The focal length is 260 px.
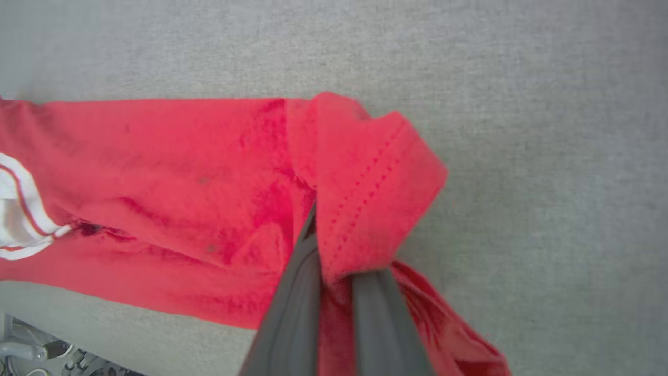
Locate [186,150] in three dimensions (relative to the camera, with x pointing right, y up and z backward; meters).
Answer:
(-0.101, 0.026, -0.172)

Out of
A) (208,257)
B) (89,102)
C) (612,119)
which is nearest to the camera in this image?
(612,119)

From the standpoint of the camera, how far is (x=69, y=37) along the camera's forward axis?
22.2 centimetres

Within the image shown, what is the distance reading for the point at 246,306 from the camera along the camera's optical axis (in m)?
0.16

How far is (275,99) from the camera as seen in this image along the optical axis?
0.504ft

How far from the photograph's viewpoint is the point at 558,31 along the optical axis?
4.70 inches

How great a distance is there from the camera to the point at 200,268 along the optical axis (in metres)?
0.17

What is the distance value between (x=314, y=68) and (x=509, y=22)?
104 millimetres

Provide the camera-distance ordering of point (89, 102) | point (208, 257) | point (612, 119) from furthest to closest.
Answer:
point (89, 102)
point (208, 257)
point (612, 119)

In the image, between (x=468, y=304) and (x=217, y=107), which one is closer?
(x=468, y=304)

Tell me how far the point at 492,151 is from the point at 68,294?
349mm

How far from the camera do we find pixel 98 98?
19.9cm

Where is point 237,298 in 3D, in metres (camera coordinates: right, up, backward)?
(-0.062, -0.070, -0.162)

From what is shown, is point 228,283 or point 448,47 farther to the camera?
point 228,283

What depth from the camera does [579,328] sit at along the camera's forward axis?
0.374ft

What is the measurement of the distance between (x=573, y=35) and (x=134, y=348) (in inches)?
13.81

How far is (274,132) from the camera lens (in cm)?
15.4

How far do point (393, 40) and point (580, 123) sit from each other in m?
0.10

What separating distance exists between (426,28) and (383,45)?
24 millimetres

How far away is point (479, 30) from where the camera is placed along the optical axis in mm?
129

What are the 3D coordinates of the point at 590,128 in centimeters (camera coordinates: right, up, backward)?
(11.9, 2.8, -11.4)

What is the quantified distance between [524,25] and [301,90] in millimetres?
121

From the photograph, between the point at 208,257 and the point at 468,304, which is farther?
the point at 208,257
